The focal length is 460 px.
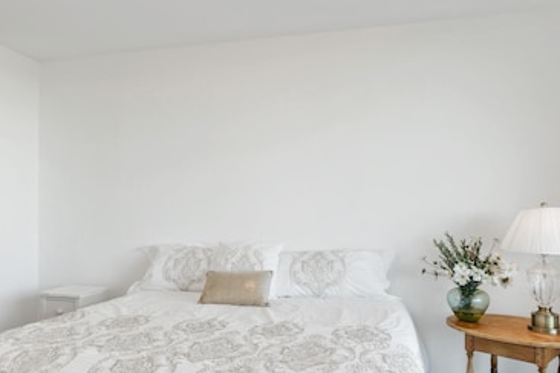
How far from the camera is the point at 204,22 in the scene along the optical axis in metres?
3.27

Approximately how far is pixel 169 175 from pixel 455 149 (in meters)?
2.14

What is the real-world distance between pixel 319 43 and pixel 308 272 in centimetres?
167

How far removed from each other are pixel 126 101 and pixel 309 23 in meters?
1.63

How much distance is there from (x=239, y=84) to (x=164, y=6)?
80 cm

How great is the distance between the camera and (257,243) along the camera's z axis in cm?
325

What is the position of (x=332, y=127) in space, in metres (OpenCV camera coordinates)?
(0.38, -0.42, 3.39)

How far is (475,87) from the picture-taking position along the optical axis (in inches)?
125

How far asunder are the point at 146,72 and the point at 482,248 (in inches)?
113

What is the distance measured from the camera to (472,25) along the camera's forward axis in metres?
3.21

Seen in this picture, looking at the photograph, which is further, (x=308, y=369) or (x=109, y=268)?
(x=109, y=268)

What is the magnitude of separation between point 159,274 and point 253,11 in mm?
1900

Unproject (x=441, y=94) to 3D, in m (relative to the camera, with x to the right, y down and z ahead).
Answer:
(1.09, -0.62, 3.23)

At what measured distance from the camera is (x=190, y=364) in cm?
166

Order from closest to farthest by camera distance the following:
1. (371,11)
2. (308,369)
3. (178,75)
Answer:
(308,369)
(371,11)
(178,75)

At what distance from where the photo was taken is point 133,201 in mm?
3752

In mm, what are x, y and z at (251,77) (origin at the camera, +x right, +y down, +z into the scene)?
(-220, -822, 3575)

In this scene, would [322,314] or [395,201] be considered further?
[395,201]

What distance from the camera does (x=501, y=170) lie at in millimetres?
3103

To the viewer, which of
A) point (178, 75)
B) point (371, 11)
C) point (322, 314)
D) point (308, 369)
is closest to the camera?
point (308, 369)

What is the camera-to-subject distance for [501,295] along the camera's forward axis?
3.04m

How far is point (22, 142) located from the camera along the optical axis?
12.6ft

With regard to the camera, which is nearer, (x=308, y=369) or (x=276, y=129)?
(x=308, y=369)
